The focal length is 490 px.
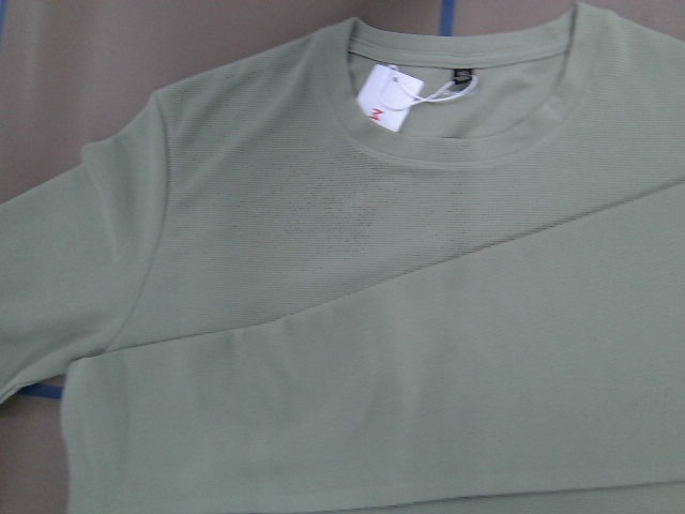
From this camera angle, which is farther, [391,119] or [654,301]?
[391,119]

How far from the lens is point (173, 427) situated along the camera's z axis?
36.8 centimetres

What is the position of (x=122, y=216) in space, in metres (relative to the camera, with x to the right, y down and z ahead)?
(-0.178, -0.031, 0.398)

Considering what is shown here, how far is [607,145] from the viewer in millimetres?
344

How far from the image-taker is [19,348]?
0.399 m

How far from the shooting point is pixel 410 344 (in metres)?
0.346

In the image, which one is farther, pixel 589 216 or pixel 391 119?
pixel 391 119

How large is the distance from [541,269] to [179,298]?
0.266 m

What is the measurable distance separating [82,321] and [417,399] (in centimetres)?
26.7

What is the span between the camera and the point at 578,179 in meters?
0.344

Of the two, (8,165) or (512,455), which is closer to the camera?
(512,455)

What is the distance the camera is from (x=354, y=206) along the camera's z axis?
36.7 cm

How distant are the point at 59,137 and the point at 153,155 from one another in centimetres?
9.0

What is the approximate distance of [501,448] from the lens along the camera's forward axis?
32.7 cm

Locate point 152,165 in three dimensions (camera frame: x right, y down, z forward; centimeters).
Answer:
(-15.5, -7.3, 40.0)

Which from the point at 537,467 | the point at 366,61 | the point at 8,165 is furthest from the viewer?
the point at 8,165

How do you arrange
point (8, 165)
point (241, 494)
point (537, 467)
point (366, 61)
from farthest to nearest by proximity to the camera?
point (8, 165)
point (366, 61)
point (241, 494)
point (537, 467)

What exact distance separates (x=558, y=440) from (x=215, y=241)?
0.279 meters

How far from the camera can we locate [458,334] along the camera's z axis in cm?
34.2

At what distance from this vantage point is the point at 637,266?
33.0 centimetres

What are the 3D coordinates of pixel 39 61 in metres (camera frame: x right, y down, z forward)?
(-0.267, -0.170, 0.432)

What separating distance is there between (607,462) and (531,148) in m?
0.214

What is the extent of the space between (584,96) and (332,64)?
18.7 cm
